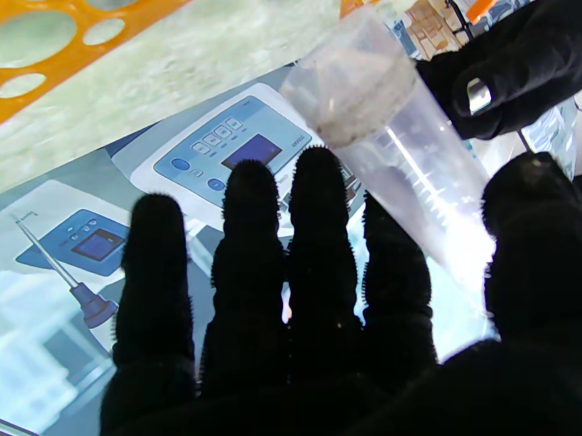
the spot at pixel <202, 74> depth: 395 millimeters
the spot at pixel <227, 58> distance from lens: 396 millimeters
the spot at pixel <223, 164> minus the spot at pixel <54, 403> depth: 231 millimeters
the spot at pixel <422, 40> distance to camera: 2250 millimeters
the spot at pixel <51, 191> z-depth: 496 millimeters
